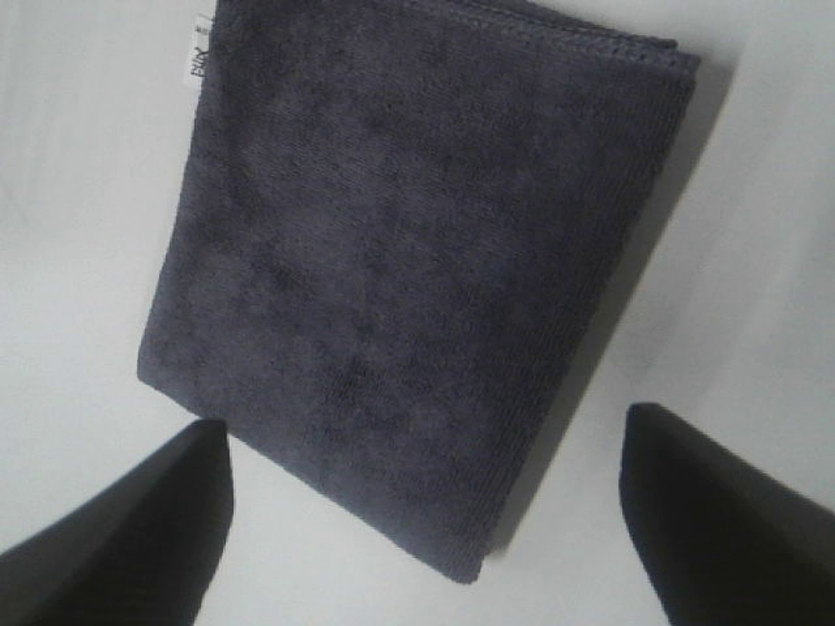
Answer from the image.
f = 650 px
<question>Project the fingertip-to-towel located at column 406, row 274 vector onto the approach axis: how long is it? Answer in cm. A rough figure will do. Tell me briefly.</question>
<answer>8 centimeters forward.</answer>
